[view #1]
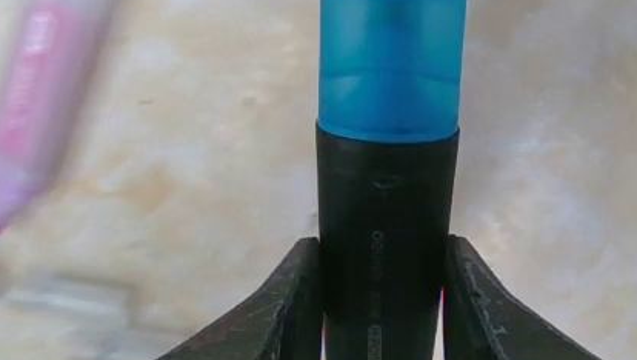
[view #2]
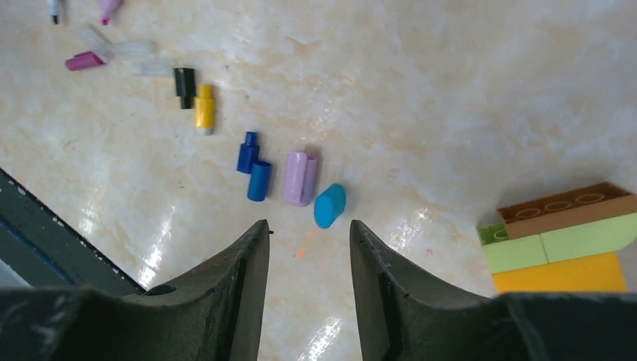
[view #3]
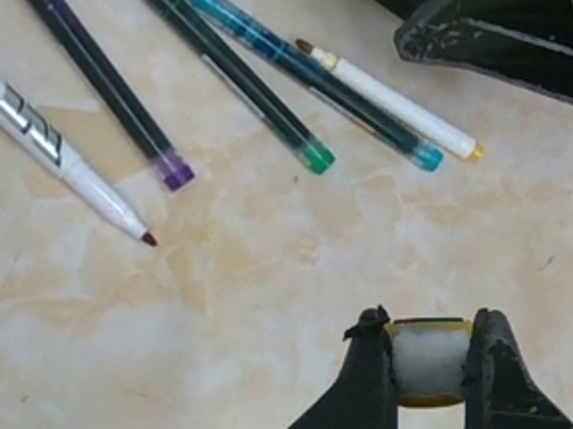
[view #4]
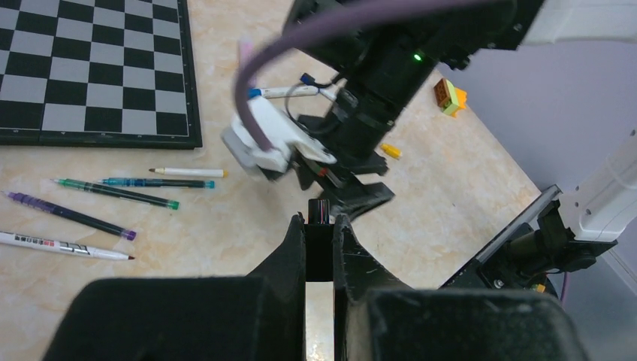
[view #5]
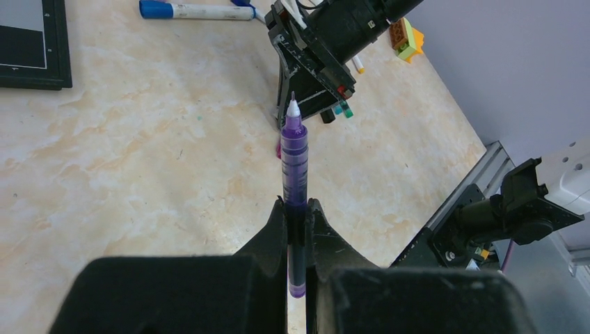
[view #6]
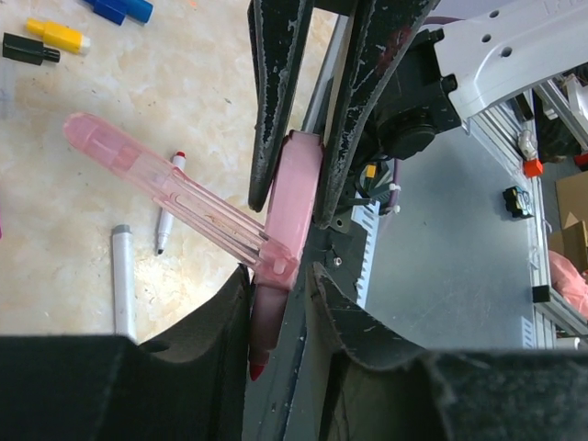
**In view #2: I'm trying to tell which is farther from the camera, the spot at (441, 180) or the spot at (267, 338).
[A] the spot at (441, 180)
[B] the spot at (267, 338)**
[B]

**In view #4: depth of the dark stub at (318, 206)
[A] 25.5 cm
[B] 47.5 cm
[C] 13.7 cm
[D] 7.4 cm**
[C]

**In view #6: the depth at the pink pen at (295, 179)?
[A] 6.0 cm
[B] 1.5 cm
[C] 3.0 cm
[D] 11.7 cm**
[D]

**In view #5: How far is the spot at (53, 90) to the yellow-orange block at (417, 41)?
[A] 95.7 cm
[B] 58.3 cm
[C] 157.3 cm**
[B]

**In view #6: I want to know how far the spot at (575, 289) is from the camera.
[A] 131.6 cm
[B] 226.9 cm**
[A]

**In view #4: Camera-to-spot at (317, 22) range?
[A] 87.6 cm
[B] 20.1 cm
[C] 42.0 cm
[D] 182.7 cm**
[B]

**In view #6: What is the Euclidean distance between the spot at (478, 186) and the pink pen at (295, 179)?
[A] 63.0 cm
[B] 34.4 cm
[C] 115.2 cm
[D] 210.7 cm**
[A]

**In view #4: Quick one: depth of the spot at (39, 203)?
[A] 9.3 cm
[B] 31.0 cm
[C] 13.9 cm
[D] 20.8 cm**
[B]

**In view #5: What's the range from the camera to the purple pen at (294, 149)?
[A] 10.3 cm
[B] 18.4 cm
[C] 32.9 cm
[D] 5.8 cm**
[A]

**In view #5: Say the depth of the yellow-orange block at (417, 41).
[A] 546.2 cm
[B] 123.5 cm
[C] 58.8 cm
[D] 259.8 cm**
[C]

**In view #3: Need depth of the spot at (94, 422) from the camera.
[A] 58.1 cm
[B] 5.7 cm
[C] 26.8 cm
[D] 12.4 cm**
[C]

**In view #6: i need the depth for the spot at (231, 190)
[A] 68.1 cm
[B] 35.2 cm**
[B]

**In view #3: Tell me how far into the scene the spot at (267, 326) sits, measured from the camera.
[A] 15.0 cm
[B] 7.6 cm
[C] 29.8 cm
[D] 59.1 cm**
[C]

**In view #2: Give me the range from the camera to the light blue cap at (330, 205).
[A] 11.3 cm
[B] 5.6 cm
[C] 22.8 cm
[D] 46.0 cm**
[C]

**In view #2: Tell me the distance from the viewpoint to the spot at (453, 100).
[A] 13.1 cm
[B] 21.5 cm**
[B]

